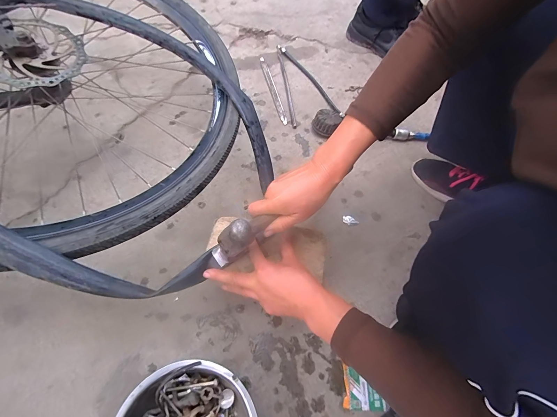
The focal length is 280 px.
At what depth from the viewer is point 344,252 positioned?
56.5cm

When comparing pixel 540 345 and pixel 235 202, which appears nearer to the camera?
pixel 540 345

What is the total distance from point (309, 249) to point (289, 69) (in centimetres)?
63.2

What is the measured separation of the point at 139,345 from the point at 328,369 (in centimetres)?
31.8

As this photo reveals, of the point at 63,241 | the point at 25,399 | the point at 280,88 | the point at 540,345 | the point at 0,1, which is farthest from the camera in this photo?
the point at 280,88

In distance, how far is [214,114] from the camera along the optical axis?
0.54 metres

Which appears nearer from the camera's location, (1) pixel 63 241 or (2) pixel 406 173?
(1) pixel 63 241

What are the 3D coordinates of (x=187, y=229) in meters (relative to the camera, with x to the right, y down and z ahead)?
(-0.188, 0.044, 0.575)

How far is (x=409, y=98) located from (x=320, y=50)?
0.65 m

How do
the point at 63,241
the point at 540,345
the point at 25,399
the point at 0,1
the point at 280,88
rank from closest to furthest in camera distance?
1. the point at 540,345
2. the point at 63,241
3. the point at 25,399
4. the point at 0,1
5. the point at 280,88

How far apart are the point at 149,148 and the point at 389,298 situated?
619mm

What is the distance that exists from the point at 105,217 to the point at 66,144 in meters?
0.40

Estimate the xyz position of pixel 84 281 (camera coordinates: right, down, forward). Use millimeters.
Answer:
(-248, 94, 357)

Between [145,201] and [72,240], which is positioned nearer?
[72,240]

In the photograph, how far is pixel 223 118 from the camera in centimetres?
53.0

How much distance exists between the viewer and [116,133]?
68.8cm

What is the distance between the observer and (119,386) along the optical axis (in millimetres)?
439

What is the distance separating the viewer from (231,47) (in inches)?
35.27

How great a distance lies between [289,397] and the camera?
0.44 m

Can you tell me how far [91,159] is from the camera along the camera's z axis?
2.125 ft

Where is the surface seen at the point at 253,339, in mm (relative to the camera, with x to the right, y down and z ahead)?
(-43, 226, 482)

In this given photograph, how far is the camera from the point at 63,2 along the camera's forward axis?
50.4cm

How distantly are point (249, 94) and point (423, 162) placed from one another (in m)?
0.49
